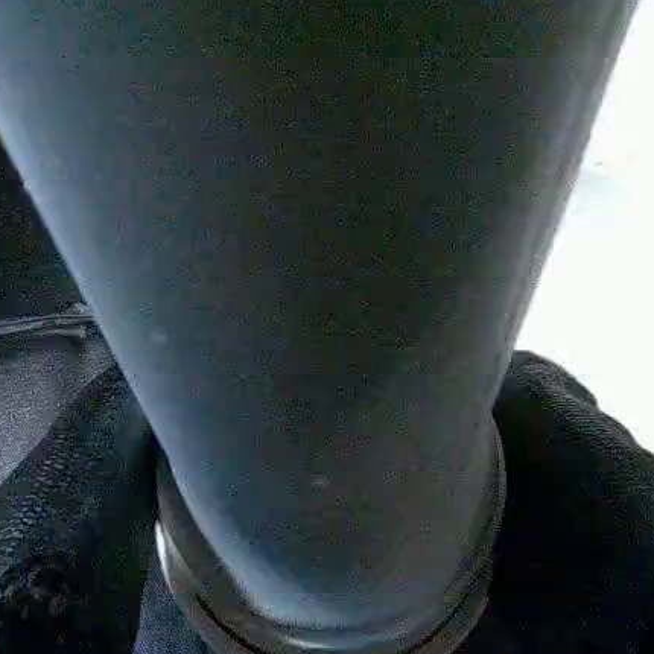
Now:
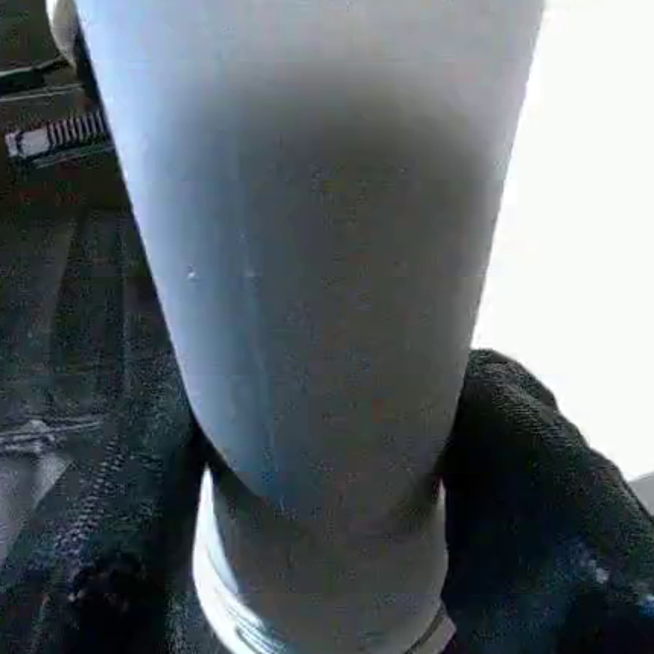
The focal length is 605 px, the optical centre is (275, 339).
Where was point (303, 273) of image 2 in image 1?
moved
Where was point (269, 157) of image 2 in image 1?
moved
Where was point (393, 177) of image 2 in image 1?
moved
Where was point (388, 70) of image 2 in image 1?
out of view
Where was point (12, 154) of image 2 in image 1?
hidden
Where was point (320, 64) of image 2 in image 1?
out of view
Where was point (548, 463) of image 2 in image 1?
on the gripper
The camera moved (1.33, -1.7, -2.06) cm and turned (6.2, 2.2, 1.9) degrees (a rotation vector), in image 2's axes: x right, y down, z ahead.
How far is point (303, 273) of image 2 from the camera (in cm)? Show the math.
In image 1: it moved, so can't triangulate
Depth by eye ≈ 5.6 cm
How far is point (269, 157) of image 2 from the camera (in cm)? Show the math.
In image 1: it moved, so can't triangulate
Depth by eye ≈ 4.9 cm
